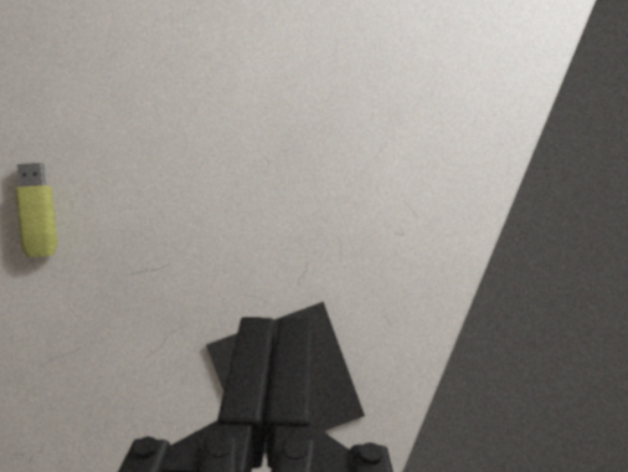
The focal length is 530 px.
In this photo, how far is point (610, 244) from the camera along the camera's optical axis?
1.252 m

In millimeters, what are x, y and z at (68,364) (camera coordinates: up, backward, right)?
(-69, -280, -132)

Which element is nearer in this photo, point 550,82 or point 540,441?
point 550,82

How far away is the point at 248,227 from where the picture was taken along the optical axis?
284 mm

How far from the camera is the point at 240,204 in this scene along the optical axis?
284 millimetres

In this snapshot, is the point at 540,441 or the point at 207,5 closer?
the point at 207,5

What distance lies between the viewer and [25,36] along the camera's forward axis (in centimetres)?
27.6

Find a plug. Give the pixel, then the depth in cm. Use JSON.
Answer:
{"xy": [35, 211], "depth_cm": 26.9}

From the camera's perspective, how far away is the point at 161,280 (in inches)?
11.10

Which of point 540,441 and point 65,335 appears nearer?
point 65,335

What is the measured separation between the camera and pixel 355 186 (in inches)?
11.30

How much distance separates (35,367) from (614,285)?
4.283ft

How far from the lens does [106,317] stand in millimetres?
281

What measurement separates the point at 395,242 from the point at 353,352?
65mm

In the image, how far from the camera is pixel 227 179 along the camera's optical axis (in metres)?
0.283

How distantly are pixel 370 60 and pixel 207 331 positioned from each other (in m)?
0.170

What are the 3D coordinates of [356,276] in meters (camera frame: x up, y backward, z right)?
(-0.022, -0.288, 0.023)

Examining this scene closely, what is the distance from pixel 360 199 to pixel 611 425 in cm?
128.8
